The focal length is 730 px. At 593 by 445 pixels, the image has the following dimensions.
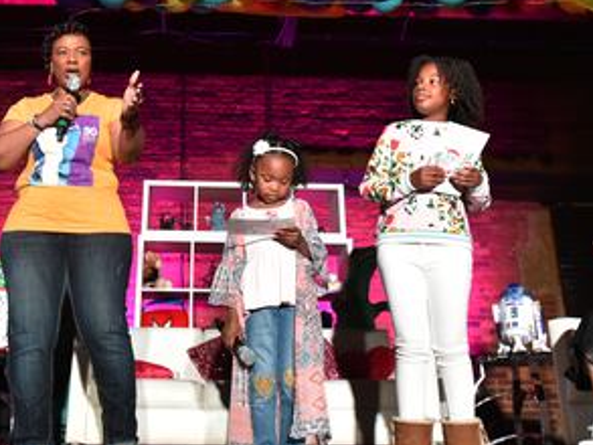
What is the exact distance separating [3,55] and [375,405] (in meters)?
5.54

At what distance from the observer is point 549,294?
7365 mm

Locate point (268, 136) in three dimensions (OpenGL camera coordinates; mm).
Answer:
(-110, 328, -2753)

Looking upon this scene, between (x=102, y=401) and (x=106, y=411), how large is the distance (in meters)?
0.04

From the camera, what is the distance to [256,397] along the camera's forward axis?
98.6 inches

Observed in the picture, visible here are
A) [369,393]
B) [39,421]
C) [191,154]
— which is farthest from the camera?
[191,154]

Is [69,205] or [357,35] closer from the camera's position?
[69,205]

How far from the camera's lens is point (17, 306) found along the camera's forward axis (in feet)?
7.11

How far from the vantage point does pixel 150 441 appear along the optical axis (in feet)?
10.7

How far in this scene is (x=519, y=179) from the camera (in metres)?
7.64

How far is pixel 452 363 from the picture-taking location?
242 centimetres

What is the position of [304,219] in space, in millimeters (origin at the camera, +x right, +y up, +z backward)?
(26, 14, -2739)

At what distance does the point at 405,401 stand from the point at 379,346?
155 centimetres

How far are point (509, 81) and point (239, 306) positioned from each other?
6087mm

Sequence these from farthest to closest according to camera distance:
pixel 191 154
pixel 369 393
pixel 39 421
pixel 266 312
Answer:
pixel 191 154 > pixel 369 393 > pixel 266 312 > pixel 39 421

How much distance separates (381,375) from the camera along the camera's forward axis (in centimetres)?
374

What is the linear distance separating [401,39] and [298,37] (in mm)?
1027

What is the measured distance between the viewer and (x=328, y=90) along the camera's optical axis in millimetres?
7533

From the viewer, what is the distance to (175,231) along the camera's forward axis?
20.4ft

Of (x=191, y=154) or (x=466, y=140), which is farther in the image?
(x=191, y=154)

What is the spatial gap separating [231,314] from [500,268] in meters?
5.27

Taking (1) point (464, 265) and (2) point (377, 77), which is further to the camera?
(2) point (377, 77)

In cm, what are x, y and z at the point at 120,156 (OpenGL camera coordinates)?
(-59, 22, -238)
